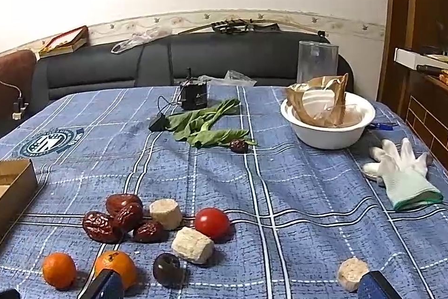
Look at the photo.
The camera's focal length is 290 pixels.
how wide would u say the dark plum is 2.6 centimetres.
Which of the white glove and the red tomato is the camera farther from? The white glove.
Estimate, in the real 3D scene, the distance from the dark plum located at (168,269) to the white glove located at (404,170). 30.6 centimetres.
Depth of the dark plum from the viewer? 21.4 centimetres.
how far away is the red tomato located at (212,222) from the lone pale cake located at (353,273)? 13.1 centimetres.
